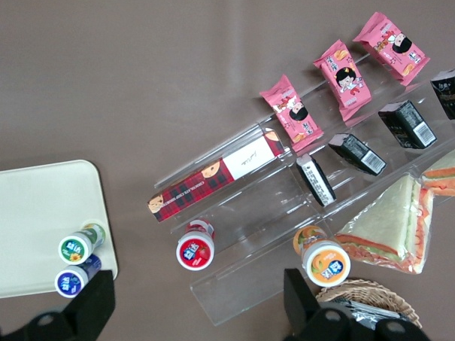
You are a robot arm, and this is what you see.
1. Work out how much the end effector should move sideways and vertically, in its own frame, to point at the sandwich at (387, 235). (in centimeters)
right 21.3 cm / down 4.8 cm
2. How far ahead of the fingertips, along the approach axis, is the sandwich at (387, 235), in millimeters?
about 191 mm
